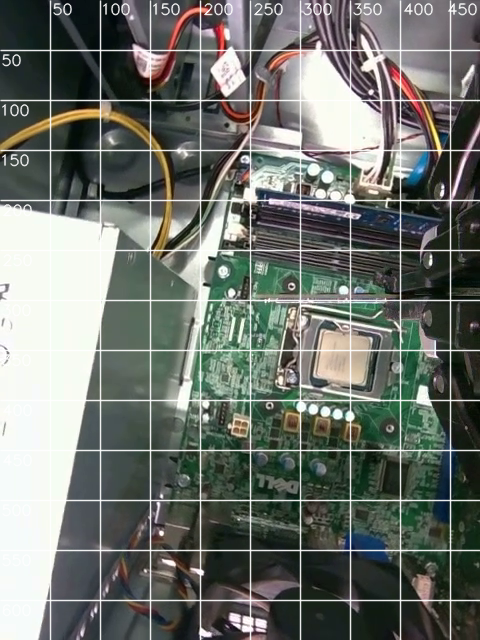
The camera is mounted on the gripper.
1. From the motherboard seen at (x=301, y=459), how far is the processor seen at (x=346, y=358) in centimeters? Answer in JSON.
{"answer_cm": 6.8}
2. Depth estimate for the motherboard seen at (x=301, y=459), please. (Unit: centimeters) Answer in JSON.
{"answer_cm": 24.4}
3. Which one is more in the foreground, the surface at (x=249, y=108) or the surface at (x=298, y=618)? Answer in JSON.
{"answer": "surface at (x=298, y=618)"}
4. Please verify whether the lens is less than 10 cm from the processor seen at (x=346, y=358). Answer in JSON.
{"answer": false}
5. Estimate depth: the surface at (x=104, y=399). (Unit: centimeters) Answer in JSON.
{"answer_cm": 12.2}
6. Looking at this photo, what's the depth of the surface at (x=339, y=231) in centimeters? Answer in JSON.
{"answer_cm": 24.2}
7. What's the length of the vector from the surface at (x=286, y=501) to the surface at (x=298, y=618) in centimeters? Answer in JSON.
{"answer_cm": 10.0}
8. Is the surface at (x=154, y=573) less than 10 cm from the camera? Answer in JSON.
{"answer": false}
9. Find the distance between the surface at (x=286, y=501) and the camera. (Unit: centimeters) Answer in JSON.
{"answer_cm": 24.3}
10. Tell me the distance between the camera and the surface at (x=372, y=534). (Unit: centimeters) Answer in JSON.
{"answer_cm": 24.0}
